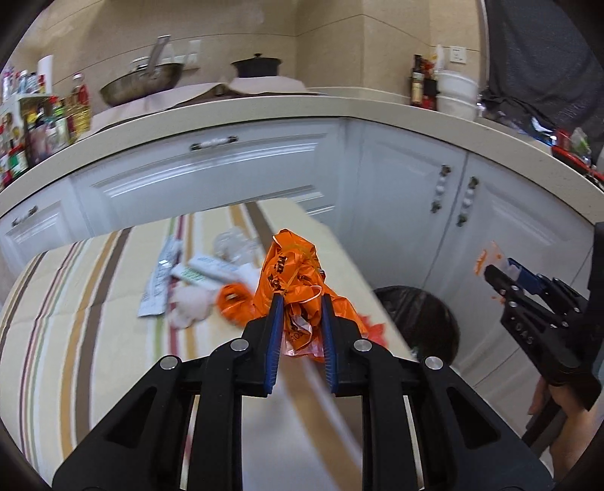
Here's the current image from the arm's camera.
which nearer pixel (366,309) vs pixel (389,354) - pixel (389,354)
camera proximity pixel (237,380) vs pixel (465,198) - pixel (237,380)
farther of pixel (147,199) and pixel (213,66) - pixel (213,66)
